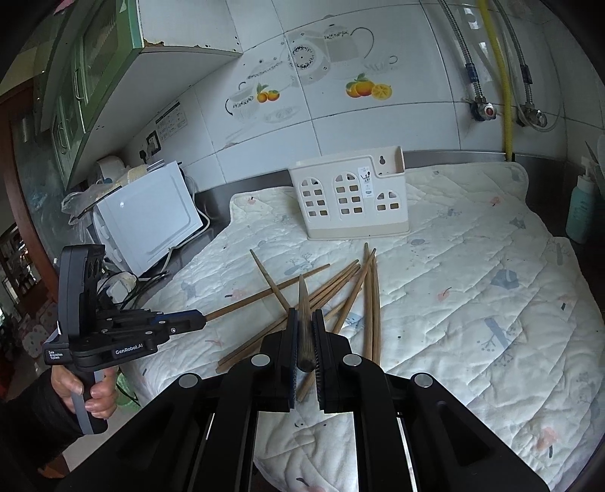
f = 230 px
whats closer to the camera point column 286, row 400 or point column 237, row 267
Answer:
The closer one is point column 286, row 400.
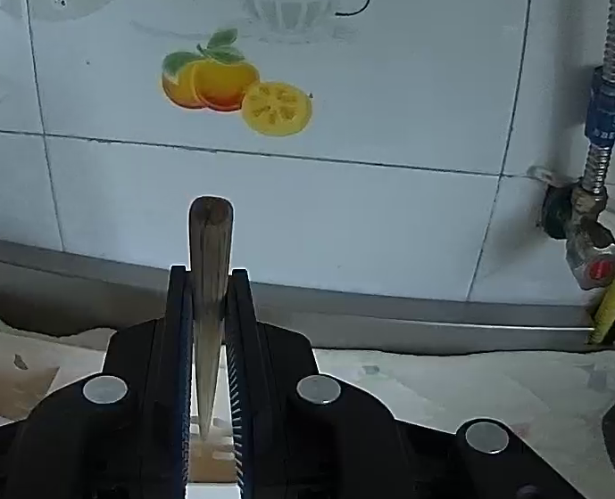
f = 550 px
whats closer to the camera point column 591, row 46 or point column 248, row 347
Answer:
The closer one is point column 248, row 347.
